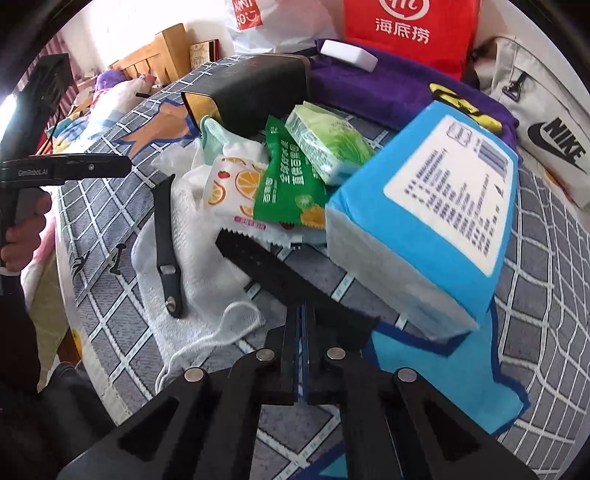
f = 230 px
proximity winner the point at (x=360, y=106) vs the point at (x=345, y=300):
The point at (x=345, y=300)
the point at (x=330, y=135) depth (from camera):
14 cm
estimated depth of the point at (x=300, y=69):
18 cm
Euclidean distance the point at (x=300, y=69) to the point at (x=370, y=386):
26 cm
